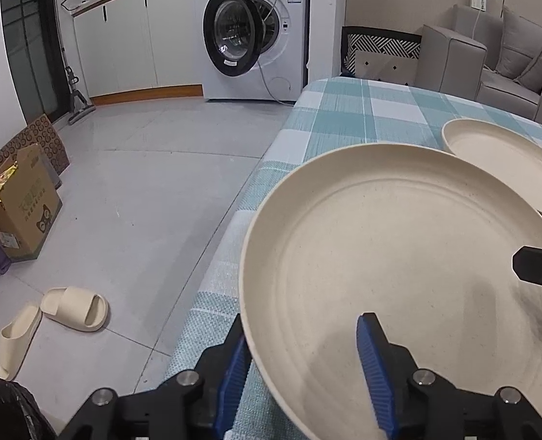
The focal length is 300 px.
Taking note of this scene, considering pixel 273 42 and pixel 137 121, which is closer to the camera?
pixel 273 42

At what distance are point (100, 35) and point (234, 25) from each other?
1.181 m

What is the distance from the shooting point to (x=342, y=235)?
162 millimetres

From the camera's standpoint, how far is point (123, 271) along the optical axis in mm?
797

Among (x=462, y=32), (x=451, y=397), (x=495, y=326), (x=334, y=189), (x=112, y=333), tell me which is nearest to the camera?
(x=451, y=397)

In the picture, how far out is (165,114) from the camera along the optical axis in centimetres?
165.9

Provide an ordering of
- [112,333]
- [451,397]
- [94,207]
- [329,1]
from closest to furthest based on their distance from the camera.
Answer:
[451,397]
[112,333]
[94,207]
[329,1]

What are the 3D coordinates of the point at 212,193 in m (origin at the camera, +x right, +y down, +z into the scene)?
(-0.209, -0.095, 1.043)

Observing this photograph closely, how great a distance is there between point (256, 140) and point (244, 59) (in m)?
0.423

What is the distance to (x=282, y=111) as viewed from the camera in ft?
5.065

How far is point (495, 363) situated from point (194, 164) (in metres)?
1.215

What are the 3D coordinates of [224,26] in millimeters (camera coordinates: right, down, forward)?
(-272, -1023, 1322)

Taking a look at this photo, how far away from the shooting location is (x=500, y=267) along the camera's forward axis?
13.6cm

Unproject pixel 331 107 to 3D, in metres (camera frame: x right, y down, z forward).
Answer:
(0.079, -0.156, 0.384)

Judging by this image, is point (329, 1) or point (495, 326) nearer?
point (495, 326)

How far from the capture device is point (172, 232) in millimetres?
903

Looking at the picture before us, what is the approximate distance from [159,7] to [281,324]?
6.624ft

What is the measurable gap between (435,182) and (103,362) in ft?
2.486

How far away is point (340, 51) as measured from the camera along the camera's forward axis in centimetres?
168.7

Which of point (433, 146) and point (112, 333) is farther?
point (112, 333)

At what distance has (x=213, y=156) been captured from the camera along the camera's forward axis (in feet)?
4.039

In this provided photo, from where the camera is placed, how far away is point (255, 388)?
12.9 centimetres

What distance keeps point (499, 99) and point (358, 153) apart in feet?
4.407
